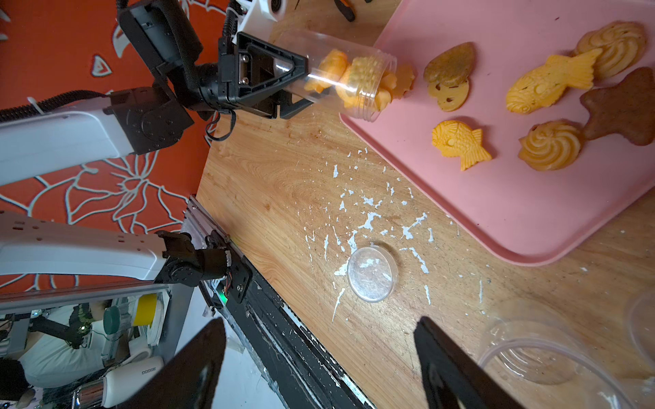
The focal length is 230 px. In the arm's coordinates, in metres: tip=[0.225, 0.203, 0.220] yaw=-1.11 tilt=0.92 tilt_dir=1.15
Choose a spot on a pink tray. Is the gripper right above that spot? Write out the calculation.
Pink tray: at (530, 213)
Going straight down, the gripper lands at: (443, 281)
Error right in the image ≈ 0.079 m
Error up in the image ≈ 0.061 m
Image right, in the arm's axes = (cos(yaw), sin(yaw)) = (cos(-1.11), sin(-1.11)) = (0.445, -0.896)
Image up, in the arm's axes = (-sin(yaw), cos(yaw)) = (0.896, 0.445)
Move = error right * image right + error up * image up = 0.079 * (0.445, -0.896) + 0.061 * (0.896, 0.445) = (0.090, -0.044) m
New position = tip + move = (0.225, 0.203) + (0.090, -0.044) = (0.315, 0.159) m
Distance to move = sqrt(0.090^2 + (-0.044)^2) = 0.100 m
Lined up (within 0.02 m)? 0.100 >= 0.02, so no
